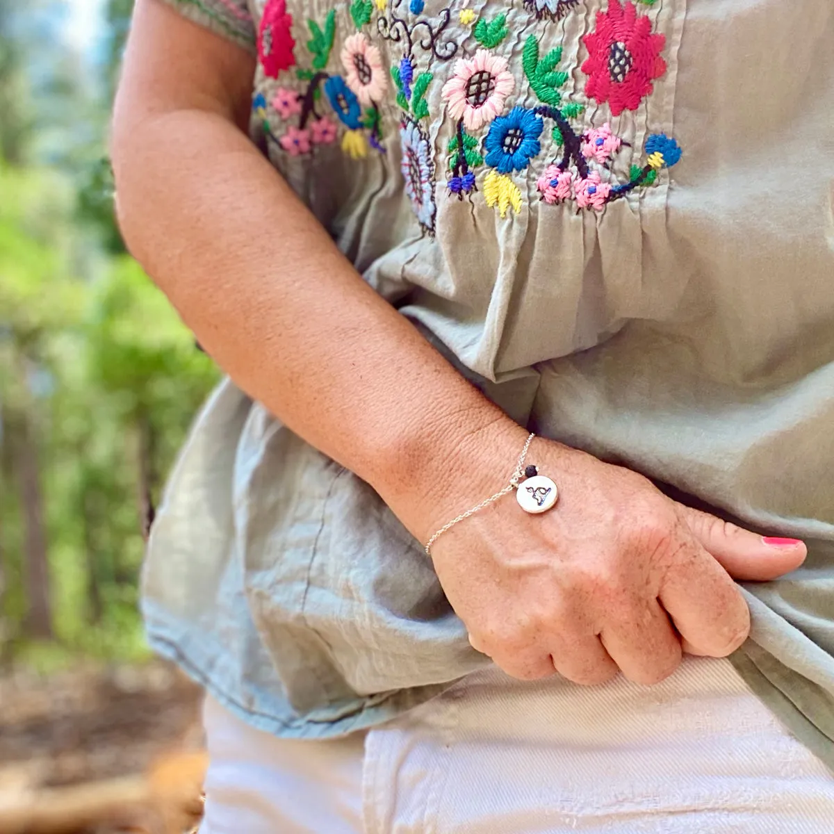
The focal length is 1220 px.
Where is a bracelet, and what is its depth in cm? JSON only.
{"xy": [526, 497], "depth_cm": 49.8}
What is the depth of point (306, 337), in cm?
54.5
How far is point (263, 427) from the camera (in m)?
0.622
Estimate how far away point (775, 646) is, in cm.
47.7
